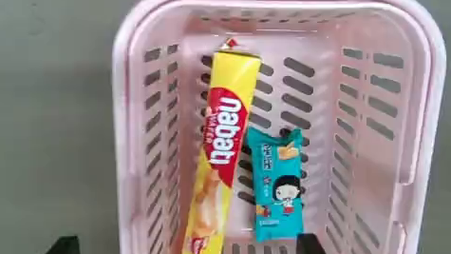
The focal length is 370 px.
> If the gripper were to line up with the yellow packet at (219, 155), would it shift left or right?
right
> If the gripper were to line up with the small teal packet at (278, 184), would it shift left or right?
right
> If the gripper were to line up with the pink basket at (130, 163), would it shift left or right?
left
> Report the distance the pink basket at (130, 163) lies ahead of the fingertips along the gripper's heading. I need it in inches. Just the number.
3.4
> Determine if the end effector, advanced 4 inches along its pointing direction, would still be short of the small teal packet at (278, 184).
Yes
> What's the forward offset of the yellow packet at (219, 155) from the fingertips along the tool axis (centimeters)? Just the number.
13.9
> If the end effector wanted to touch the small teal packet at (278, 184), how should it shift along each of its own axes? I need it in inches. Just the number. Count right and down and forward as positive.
2.9, 1.7, 7.9
